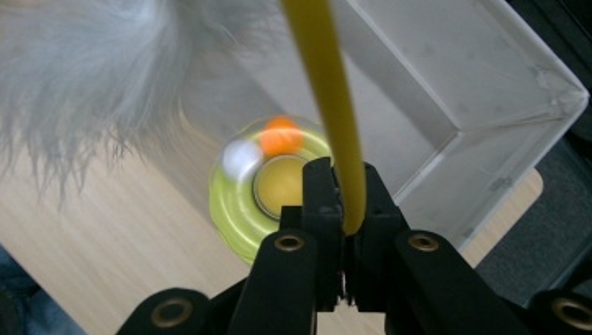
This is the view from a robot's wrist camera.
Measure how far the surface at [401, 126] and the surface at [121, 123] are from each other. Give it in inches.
15
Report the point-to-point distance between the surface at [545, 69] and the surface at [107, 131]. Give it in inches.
20
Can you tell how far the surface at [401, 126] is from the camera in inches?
20
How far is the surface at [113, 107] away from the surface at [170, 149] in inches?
3
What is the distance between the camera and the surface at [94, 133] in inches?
18
